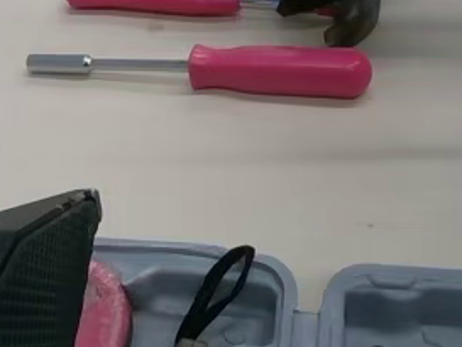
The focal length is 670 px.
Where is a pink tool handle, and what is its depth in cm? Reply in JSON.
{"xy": [259, 70], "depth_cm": 30.4}
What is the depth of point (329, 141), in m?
0.284
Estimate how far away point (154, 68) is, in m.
0.327
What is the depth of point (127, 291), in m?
0.224
